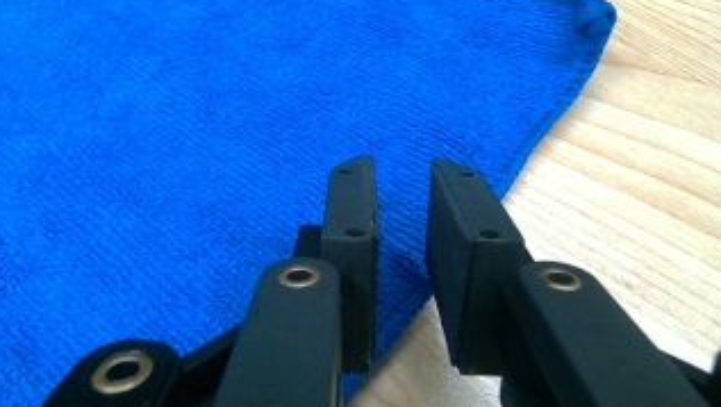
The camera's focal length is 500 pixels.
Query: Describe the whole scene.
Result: A textured blue cloth lies on a pale surface with a wood grain pattern. The two black jaws of a gripper reach in from the bottom of the view, held apart with nothing between them.
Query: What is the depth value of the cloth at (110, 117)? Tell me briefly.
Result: Maybe 6in.
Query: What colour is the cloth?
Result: The cloth is bright blue.
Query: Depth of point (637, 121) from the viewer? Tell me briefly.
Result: The depth is 6in.
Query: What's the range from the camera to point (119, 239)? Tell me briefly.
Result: It's roughly 4in from the lens.
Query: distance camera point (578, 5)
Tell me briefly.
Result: Estimated at 6in.
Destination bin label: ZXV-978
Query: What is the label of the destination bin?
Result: ZXV-978
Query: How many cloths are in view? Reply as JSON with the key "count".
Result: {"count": 1}
